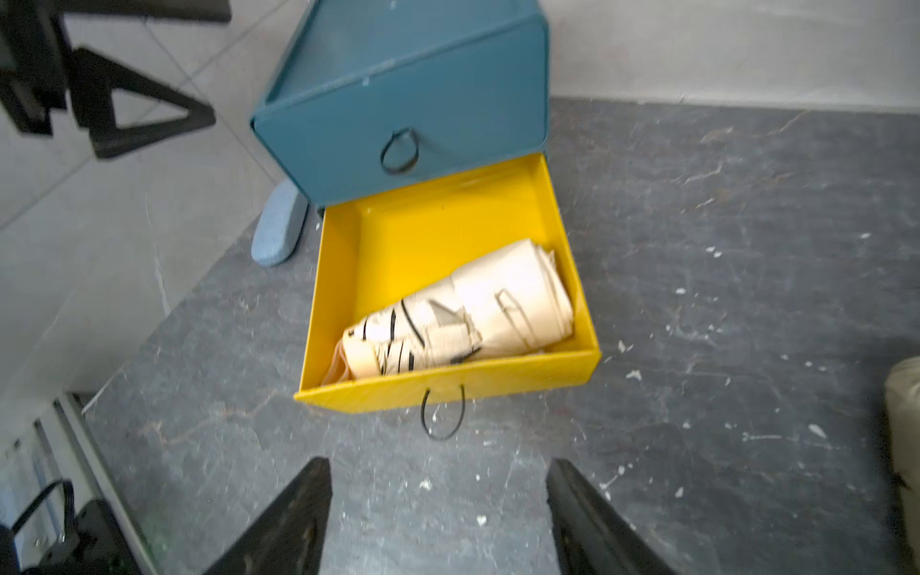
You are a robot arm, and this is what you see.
would 30 cm of forward travel leave the gripper short of the cream umbrella
Reply YES or NO.
Answer: NO
Are you pointing at the cream umbrella closely enough that the miss is under 1 cm? Reply YES or NO.
Answer: NO
